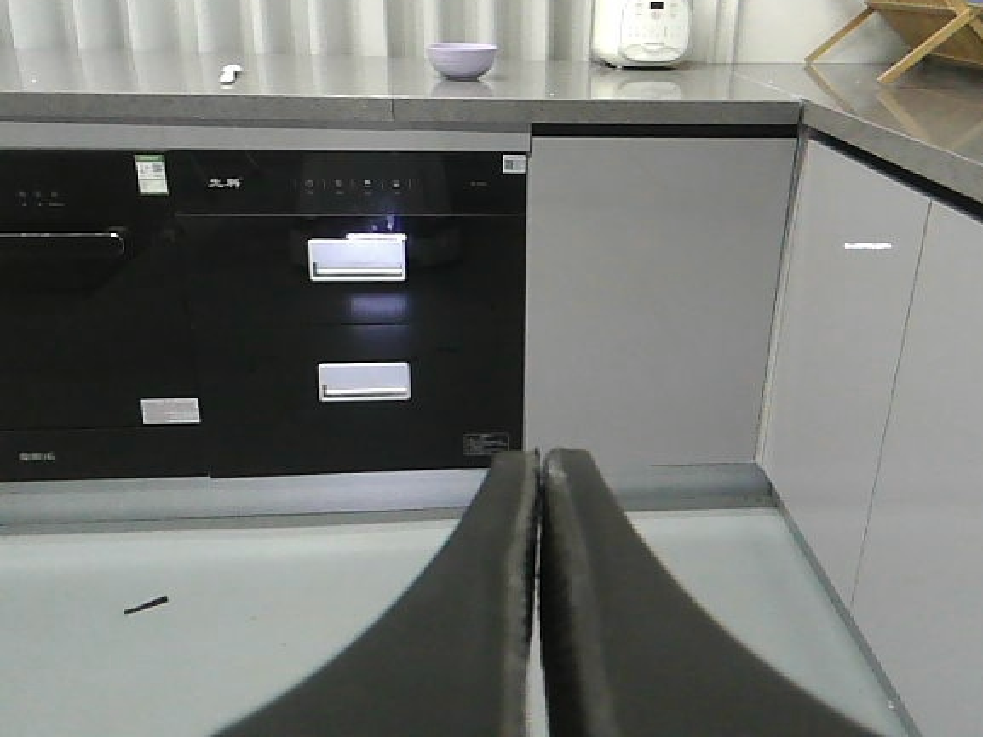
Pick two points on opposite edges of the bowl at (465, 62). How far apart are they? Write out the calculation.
Physical size: about 11.9 cm
Edges: (430, 62), (494, 62)
Apparent size = 494 - 430 = 64 px
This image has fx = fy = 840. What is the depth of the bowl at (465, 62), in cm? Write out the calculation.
Distance = focal length * physical size / apparent size = 840 * 11.9 / 64 = 156.2 cm
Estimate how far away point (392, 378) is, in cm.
157.1
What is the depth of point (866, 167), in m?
1.222
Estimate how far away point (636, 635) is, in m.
0.073
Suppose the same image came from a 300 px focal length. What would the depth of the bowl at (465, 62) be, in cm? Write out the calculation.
Distance = focal length * physical size / apparent size = 300 * 11.9 / 64 = 55.8 cm
